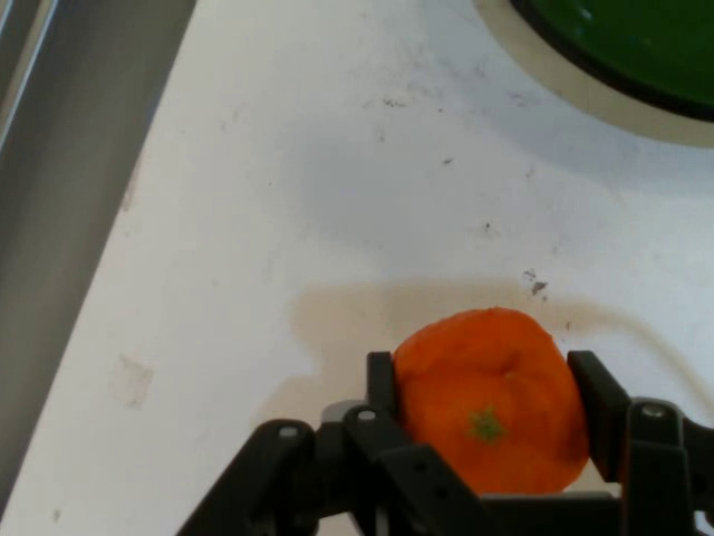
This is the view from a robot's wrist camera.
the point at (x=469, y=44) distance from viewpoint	278 millimeters
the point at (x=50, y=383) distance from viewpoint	320 millimeters
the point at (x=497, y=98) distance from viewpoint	273 millimeters
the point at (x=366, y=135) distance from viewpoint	287 millimeters
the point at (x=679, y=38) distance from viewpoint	246 millimeters
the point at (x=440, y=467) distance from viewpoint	107 millimeters
